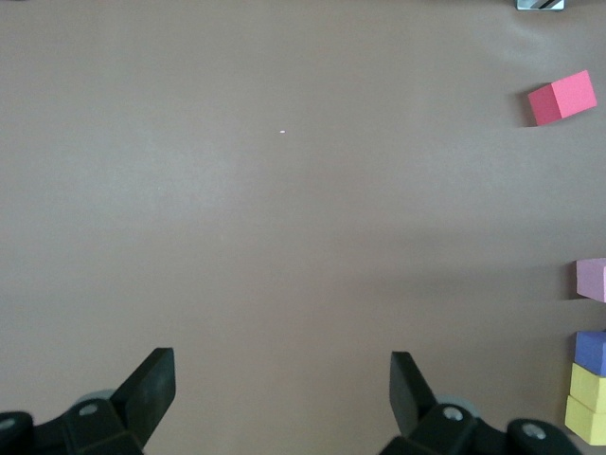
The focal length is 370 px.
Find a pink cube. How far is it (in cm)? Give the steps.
Position in the image: (562, 99)
Opposite edges: (556, 81), (569, 115)
Apparent span = sqrt((569 - 556)^2 + (115 - 81)^2) = 36 px
True span: about 5.8 cm
Distance from the camera = focal length * true span / apparent span = 370 * 5.8 / 36 = 59.6 cm
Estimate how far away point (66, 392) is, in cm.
66.0
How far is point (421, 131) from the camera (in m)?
0.640
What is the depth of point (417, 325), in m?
0.669
